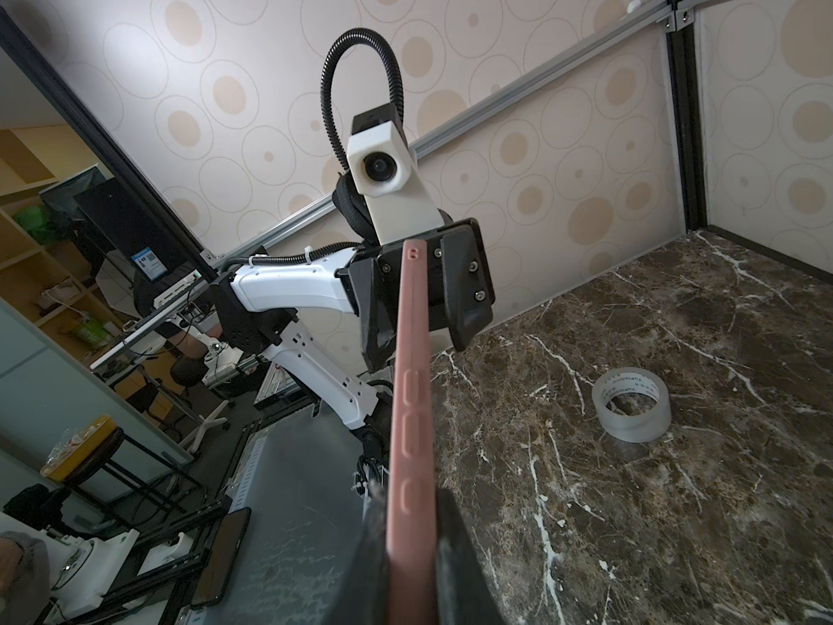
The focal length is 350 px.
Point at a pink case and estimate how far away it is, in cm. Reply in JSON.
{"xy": [411, 522], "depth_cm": 7.4}
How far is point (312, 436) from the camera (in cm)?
87.7
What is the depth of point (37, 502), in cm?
182.7
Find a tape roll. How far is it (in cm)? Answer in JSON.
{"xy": [633, 428], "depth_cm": 49.3}
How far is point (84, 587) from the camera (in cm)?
75.5
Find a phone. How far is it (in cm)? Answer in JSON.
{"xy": [217, 574], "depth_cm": 67.7}
